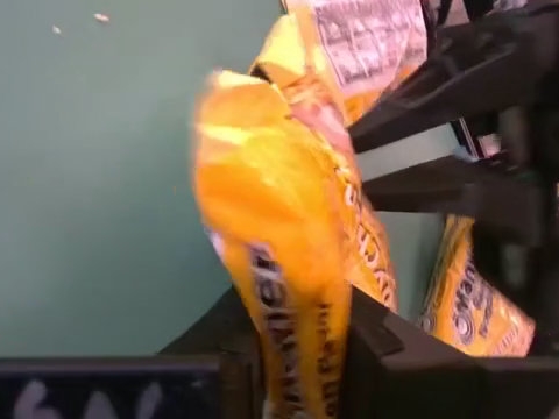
depth of the point at (224, 205)
6.1 centimeters, roughly.

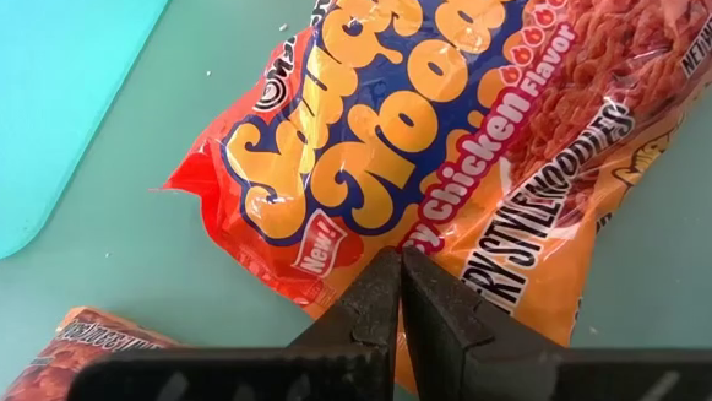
depth of the point at (375, 193)
9.4 centimeters, roughly.

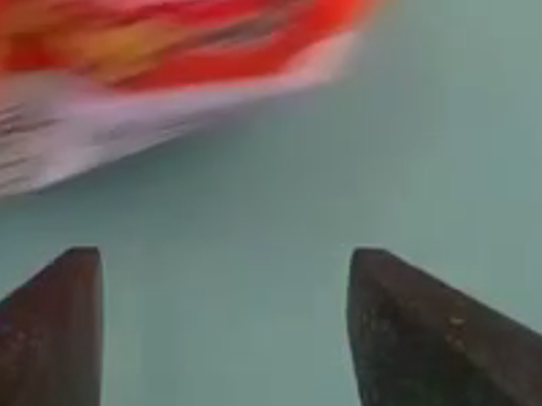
depth of the point at (253, 128)
19.0 centimeters, roughly.

